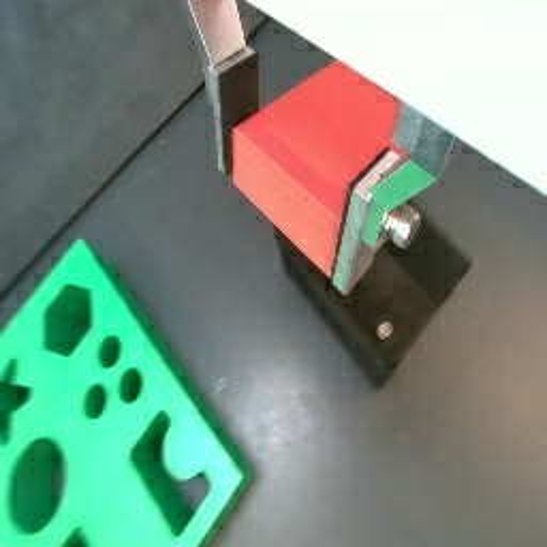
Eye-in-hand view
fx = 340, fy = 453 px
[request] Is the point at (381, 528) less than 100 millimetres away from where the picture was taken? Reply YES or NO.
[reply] NO.
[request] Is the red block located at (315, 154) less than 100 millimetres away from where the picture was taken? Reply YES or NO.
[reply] NO.
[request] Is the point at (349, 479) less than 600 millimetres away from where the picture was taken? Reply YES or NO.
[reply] YES.
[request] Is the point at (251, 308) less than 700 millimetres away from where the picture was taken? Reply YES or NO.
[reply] YES.
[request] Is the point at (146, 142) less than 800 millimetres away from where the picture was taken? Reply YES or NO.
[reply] YES.
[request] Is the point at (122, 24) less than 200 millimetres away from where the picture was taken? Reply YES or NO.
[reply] NO.
